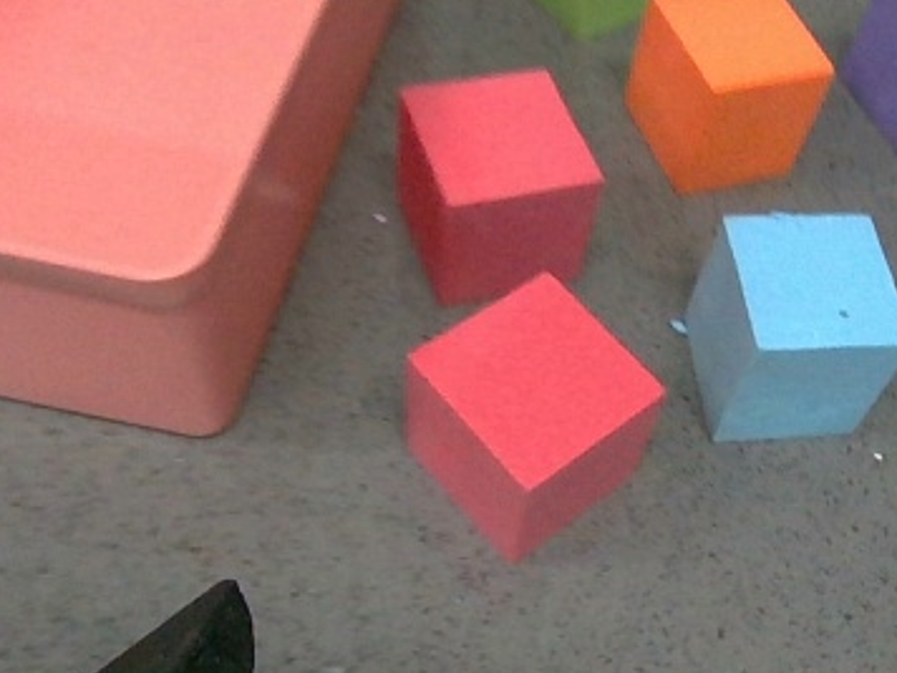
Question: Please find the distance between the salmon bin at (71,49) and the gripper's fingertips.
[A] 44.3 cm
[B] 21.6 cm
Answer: [A] 44.3 cm

